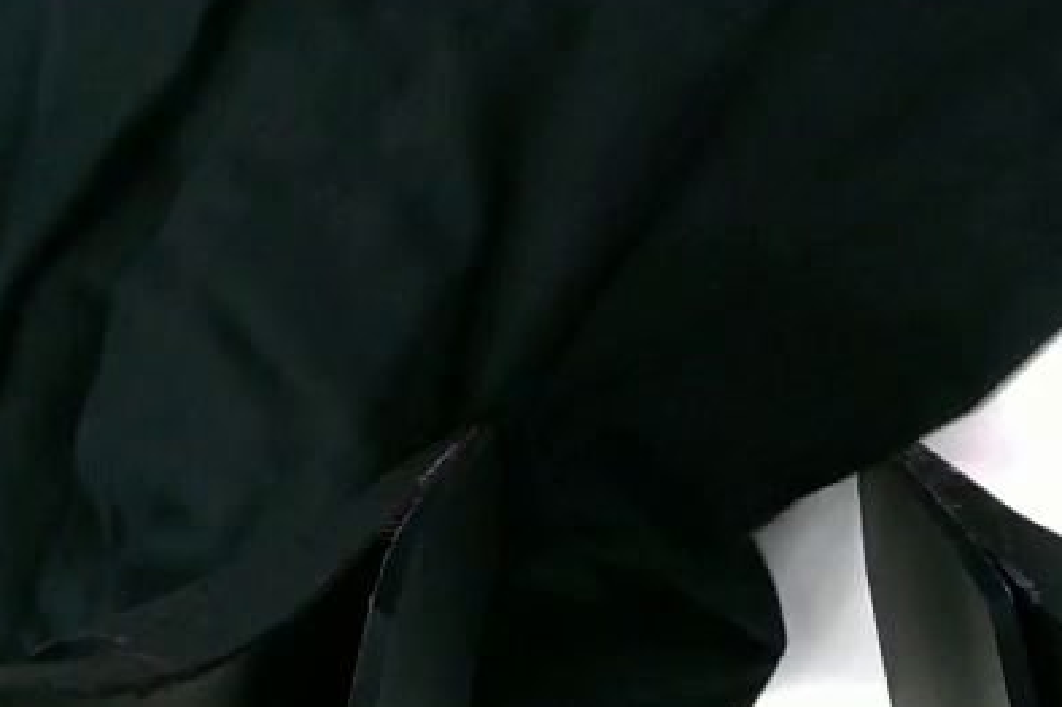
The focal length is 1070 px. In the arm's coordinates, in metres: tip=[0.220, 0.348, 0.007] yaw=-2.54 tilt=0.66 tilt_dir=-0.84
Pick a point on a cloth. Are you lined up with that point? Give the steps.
Cloth: at (648, 68)
Going straight down, the gripper lands at: (672, 454)
Gap right in the picture ≈ -0.002 m
Gap up in the picture ≈ 0.052 m
Picture right, in the arm's axes = (cos(yaw), sin(yaw)) = (cos(-2.54), sin(-2.54)) = (-0.824, -0.566)
Picture up, in the arm's axes = (-sin(yaw), cos(yaw)) = (0.566, -0.824)
Move = gap right × picture right + gap up × picture up = -0.002 × (-0.824, -0.566) + 0.052 × (0.566, -0.824) = (0.031, -0.042) m
Goal = tip + move = (0.220, 0.348) + (0.031, -0.042) = (0.251, 0.306) m
Distance to move = √(0.031² + (-0.042)²) = 0.052 m
Lined up (within 0.02 m)? 0.052 ≥ 0.02, so no
